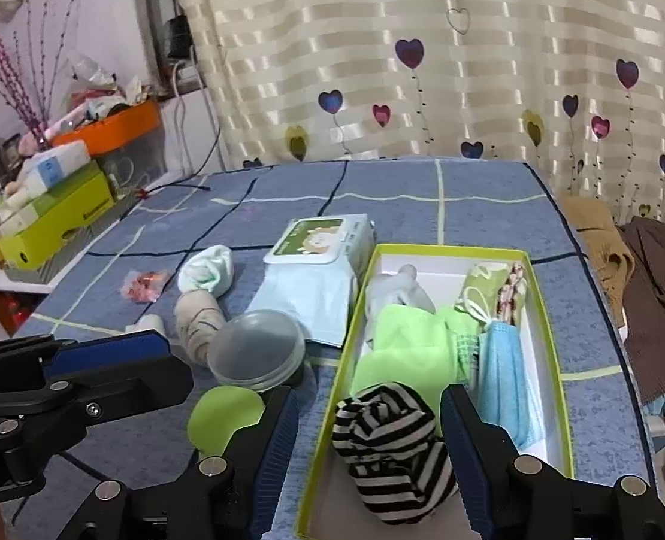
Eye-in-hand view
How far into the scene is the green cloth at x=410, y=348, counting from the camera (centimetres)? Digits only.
25.7
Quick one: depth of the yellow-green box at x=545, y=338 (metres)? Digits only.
0.248
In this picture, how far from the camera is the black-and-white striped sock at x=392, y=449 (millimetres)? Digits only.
185
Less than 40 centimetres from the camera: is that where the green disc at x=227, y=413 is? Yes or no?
Yes.
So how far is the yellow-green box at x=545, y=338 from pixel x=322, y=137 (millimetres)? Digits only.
576
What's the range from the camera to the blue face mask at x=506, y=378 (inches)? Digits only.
7.9
